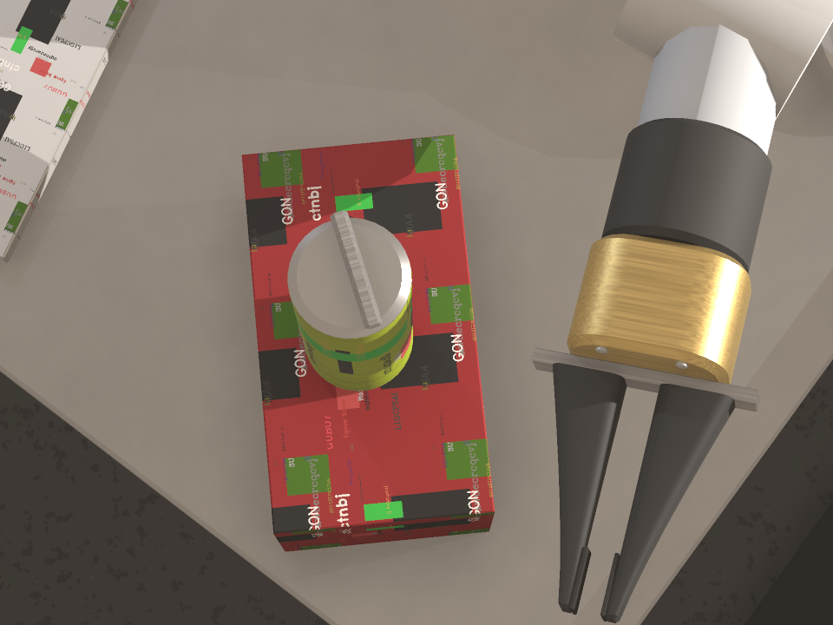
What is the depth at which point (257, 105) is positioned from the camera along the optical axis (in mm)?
1122

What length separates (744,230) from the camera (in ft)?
2.849

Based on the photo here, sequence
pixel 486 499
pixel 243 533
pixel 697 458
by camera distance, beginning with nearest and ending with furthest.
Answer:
pixel 697 458 < pixel 486 499 < pixel 243 533

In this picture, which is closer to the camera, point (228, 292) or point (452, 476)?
point (452, 476)

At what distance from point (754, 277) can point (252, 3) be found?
31.3 cm

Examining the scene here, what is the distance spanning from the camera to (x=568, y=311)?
3.597ft

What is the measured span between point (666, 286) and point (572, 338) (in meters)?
0.046

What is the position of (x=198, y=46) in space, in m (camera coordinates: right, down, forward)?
(-0.120, -0.146, 1.129)

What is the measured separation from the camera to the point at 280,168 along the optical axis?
3.355ft

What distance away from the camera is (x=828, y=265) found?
1.101 meters

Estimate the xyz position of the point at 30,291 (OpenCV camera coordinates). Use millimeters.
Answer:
(-206, -11, 1100)

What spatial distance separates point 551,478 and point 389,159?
0.629ft

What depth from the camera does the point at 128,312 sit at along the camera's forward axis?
109.7 centimetres

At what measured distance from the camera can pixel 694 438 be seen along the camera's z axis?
0.847 meters

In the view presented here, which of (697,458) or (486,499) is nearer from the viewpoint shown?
(697,458)

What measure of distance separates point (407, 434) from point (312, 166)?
143mm

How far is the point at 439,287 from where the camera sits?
1009mm
